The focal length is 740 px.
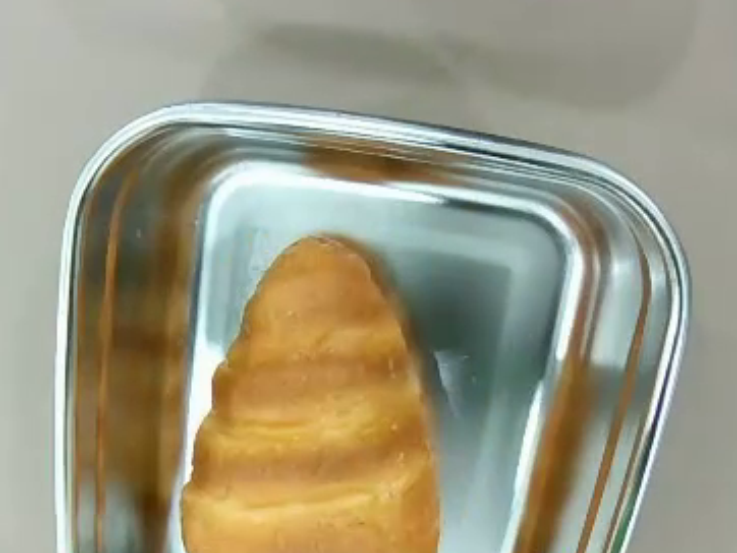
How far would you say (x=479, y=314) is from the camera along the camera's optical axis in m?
0.190

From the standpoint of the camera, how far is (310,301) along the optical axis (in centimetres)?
17.2

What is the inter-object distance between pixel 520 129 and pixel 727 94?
5.8cm

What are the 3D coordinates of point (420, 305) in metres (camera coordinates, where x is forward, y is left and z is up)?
(0.191, -0.013, -0.008)

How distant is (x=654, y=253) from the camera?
0.134 metres

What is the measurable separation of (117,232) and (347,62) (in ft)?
0.237

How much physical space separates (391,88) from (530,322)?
0.229ft

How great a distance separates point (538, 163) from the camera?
0.431ft

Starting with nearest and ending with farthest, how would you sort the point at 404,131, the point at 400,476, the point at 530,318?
1. the point at 404,131
2. the point at 400,476
3. the point at 530,318

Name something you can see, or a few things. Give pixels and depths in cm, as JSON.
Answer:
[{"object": "tin", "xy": [115, 403], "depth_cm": 17.3}]

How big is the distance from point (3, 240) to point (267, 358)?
0.317ft

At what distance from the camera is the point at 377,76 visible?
184 millimetres

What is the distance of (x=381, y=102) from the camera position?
185 mm

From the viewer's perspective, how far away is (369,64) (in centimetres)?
18.4

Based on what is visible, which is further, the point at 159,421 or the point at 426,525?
the point at 159,421

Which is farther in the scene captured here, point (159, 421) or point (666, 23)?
point (159, 421)

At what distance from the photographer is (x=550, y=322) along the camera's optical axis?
18.9cm

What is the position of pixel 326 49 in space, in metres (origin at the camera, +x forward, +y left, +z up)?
(0.184, 0.010, 0.058)
